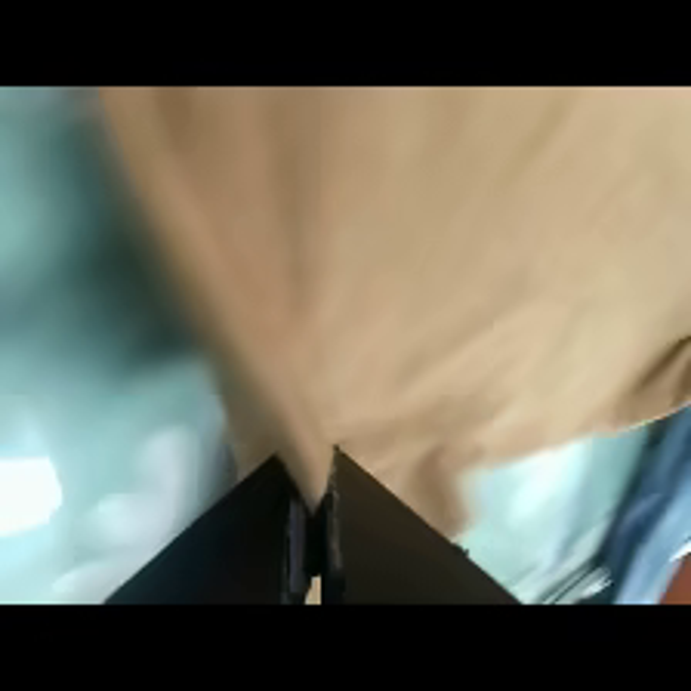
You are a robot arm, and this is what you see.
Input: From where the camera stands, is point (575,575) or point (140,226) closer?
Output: Point (140,226).
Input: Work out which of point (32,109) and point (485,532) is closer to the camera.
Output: Point (32,109).
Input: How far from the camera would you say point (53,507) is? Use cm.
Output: 18 centimetres.
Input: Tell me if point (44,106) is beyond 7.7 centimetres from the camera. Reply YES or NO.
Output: YES.
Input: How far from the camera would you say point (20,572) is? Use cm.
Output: 18 centimetres.
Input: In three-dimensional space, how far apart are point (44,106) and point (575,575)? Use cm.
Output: 70 centimetres.
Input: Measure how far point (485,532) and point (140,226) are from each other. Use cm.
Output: 34 centimetres.
